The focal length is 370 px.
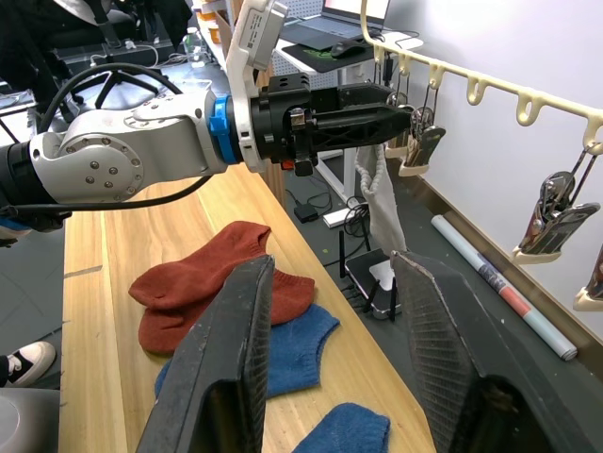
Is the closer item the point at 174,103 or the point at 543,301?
the point at 174,103

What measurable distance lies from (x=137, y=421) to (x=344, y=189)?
3.997 feet

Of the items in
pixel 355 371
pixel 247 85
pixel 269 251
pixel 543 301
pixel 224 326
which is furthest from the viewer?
pixel 543 301

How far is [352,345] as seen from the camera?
371 millimetres

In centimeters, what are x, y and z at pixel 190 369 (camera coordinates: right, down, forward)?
(-1.9, 2.4, 6.1)

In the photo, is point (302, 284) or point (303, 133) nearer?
point (303, 133)

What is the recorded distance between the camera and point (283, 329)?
376 millimetres

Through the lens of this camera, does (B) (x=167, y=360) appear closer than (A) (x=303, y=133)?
No

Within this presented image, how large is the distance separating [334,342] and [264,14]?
0.30m

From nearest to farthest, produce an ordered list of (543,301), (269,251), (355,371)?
(355,371) < (269,251) < (543,301)

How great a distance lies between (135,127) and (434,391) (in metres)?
0.24

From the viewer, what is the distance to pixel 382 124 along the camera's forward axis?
257 millimetres

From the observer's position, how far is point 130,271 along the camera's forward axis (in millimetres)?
472

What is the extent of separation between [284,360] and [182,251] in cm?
22.3

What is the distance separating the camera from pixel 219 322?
7.0 cm

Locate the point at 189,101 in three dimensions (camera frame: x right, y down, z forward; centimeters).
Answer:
(-8.0, -8.8, 26.1)

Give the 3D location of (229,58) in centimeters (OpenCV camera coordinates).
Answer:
(-4.9, -11.3, 24.8)

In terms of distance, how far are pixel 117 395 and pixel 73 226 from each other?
0.960 ft

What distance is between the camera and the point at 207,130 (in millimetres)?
261

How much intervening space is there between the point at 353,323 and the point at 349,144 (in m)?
0.20

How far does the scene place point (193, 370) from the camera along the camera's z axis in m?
0.06

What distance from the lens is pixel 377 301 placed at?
1.11m

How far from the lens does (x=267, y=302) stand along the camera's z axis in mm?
86
